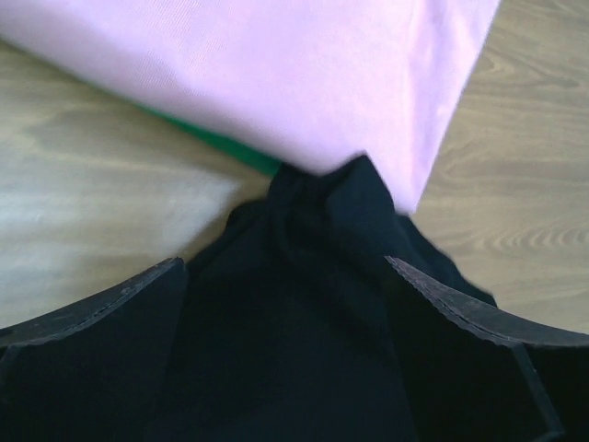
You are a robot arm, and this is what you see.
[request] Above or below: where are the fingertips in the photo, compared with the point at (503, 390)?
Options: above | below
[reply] above
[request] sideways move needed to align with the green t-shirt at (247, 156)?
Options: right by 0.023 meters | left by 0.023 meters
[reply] left by 0.023 meters
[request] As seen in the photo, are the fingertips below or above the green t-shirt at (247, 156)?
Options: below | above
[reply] below
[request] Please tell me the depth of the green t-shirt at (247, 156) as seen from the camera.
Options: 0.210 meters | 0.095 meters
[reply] 0.210 meters
